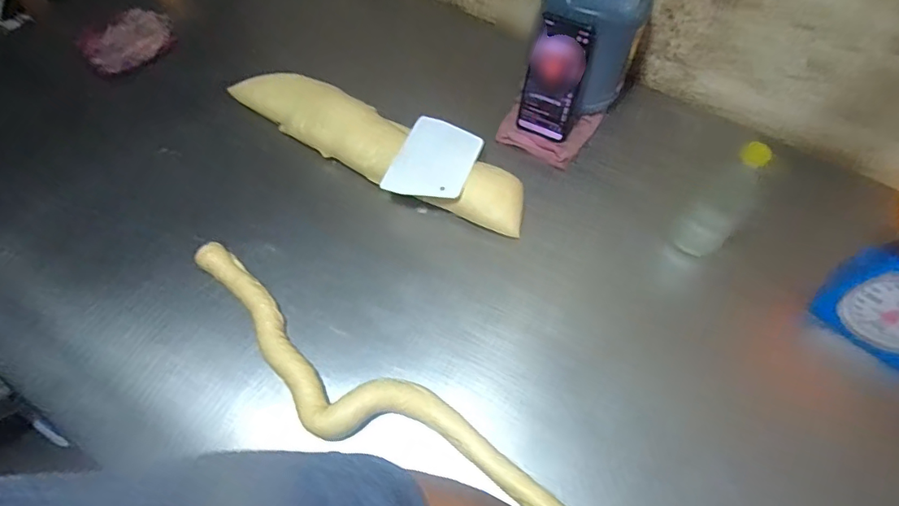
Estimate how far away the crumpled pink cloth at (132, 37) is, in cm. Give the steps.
Opposite edges: (87, 60), (169, 19)
Real size ~ 15.8 cm
Size in the image = sqrt((169 - 87)**2 + (60 - 19)**2) = 92 px
Focal length ~ 510 px
Distance = focal length * real size / size in the image = 510 * 15.8 / 92 = 87.6 cm
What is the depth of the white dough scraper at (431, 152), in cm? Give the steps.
Opposite edges: (449, 123), (413, 196)
Real size ~ 11.2 cm
Size in the image = sqrt((449 - 413)**2 + (196 - 123)**2) = 81 px
Distance = focal length * real size / size in the image = 510 * 11.2 / 81 = 70.5 cm
